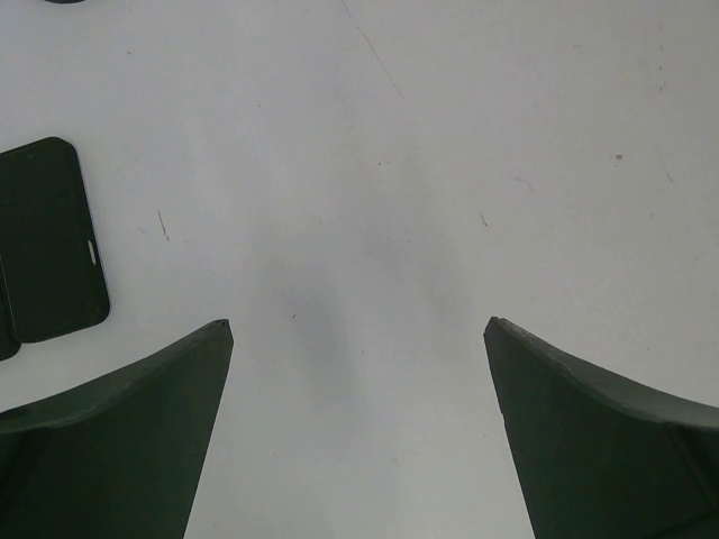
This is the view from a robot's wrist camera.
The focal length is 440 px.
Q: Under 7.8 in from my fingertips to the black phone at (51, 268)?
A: no
